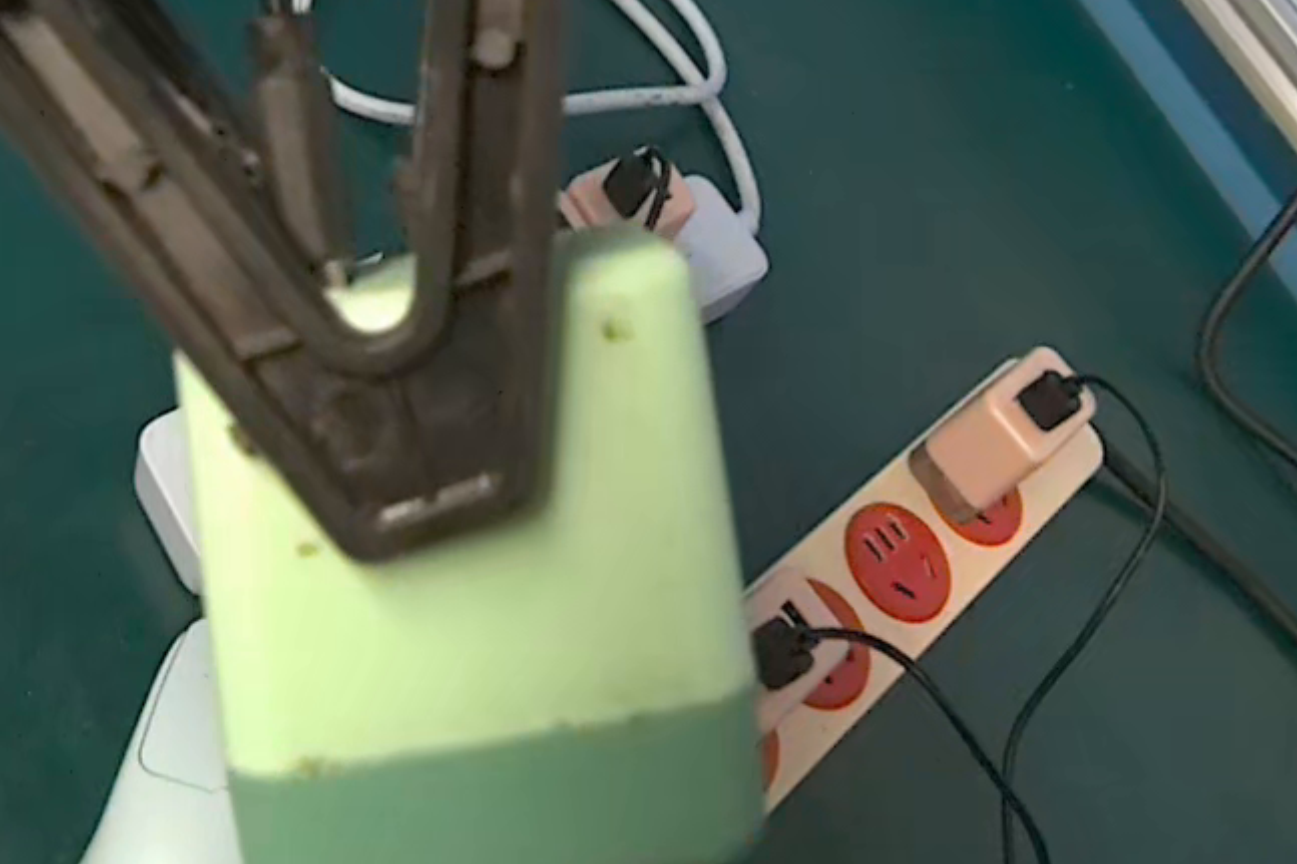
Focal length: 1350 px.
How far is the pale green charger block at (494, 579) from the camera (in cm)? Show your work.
Actual size ≈ 4.4 cm
Edge pixels: (209, 625), (736, 541)
Size in pixels = √((736 - 209)² + (625 - 541)²) = 534 px
Depth = focal length · actual size / size in pixels = 1350 · 4.4 / 534 = 11.1 cm
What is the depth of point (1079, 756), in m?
0.461
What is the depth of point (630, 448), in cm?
10.9
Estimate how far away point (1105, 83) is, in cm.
70.1
